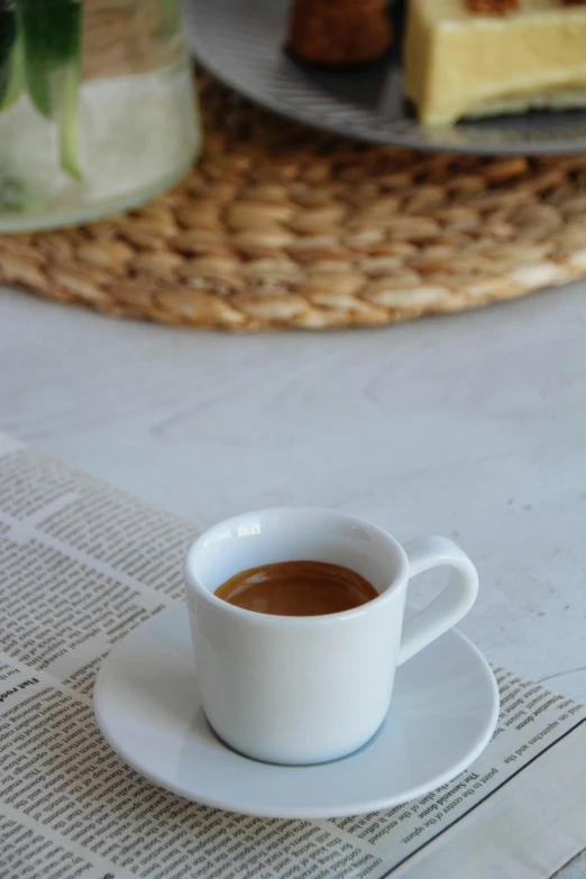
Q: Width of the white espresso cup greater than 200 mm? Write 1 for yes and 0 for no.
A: 0
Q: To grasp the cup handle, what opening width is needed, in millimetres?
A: 20
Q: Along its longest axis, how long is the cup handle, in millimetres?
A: 39
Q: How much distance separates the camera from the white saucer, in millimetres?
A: 462
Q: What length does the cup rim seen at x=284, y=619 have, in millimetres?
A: 62
